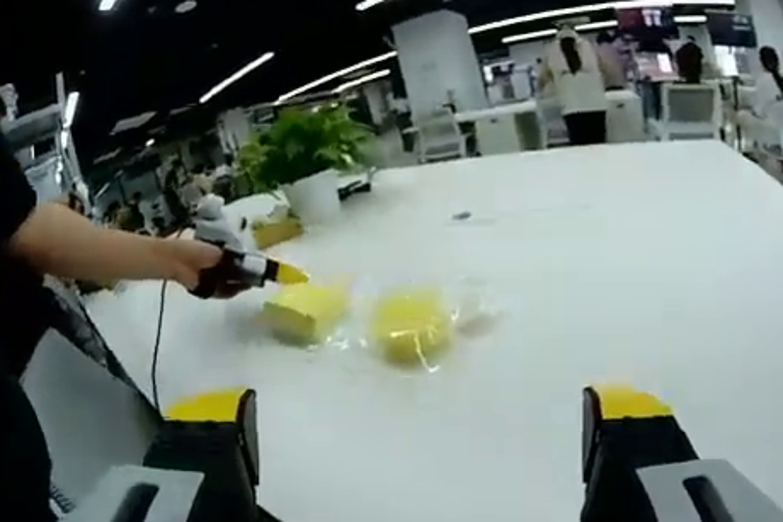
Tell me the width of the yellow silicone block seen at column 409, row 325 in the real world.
about 3.2 inches

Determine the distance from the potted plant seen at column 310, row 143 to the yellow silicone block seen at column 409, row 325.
about 26.3 inches

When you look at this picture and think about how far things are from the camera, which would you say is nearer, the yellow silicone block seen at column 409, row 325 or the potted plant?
the yellow silicone block

